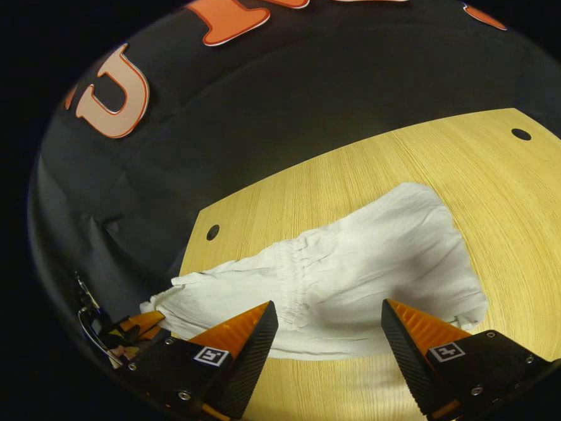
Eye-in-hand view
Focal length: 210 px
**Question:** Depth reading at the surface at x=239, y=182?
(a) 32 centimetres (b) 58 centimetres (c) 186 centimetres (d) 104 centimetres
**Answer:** b

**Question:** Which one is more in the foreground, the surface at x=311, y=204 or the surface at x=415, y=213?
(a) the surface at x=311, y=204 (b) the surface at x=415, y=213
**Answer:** b

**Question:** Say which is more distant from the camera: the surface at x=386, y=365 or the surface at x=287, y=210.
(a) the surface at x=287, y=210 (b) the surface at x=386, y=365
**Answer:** a

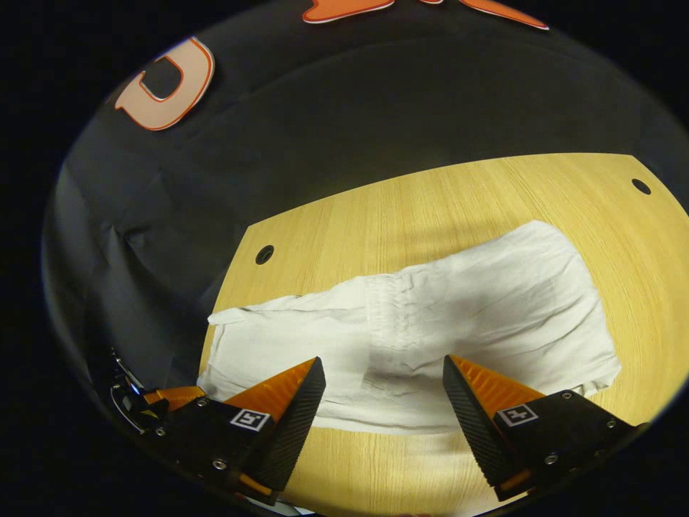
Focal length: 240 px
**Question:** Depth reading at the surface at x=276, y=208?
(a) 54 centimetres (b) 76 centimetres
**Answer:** a

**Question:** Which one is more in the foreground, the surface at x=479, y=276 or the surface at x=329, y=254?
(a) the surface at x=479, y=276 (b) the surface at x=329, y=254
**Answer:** a

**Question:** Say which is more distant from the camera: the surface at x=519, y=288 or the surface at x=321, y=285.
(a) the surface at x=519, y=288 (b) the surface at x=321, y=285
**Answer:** b

